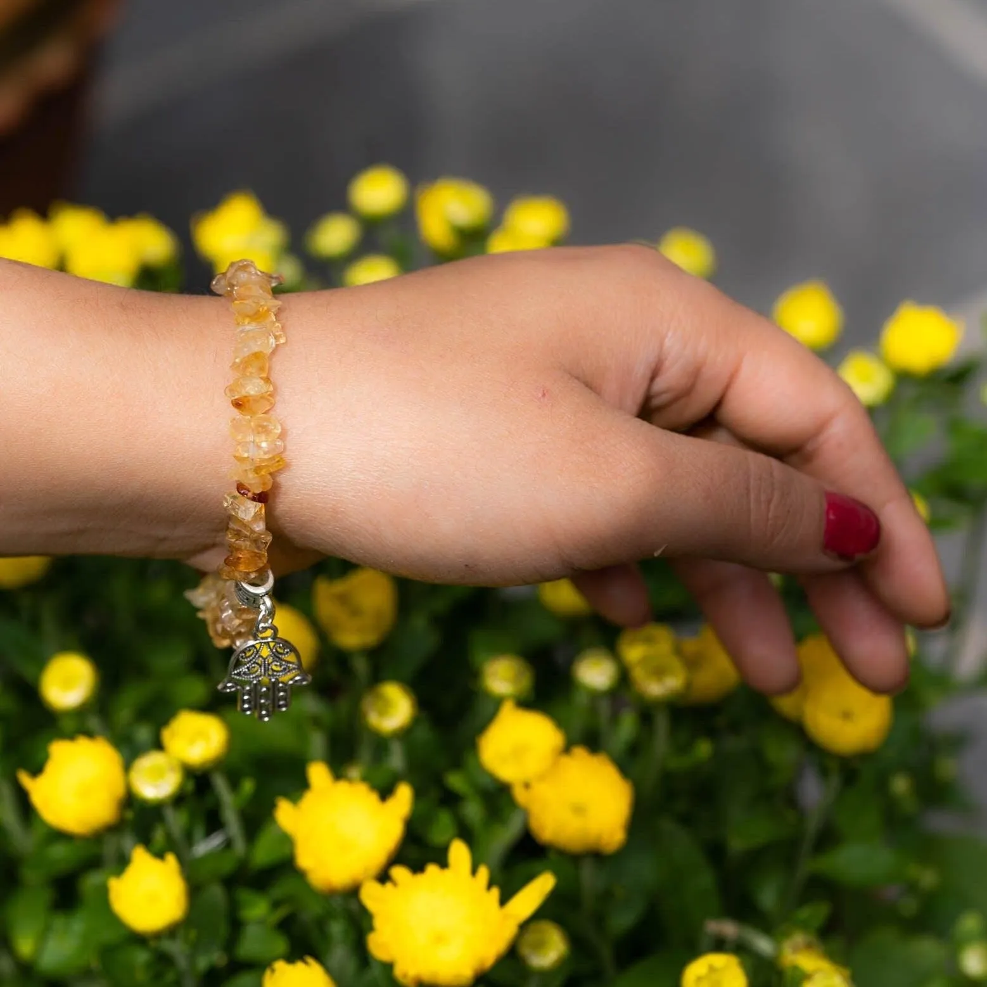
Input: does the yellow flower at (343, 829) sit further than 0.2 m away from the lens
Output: Yes
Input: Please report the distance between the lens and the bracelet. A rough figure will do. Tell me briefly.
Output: The depth of the bracelet is 0.40 m.
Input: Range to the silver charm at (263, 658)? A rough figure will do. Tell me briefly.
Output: The distance between the lens and the silver charm at (263, 658) is 0.41 m.
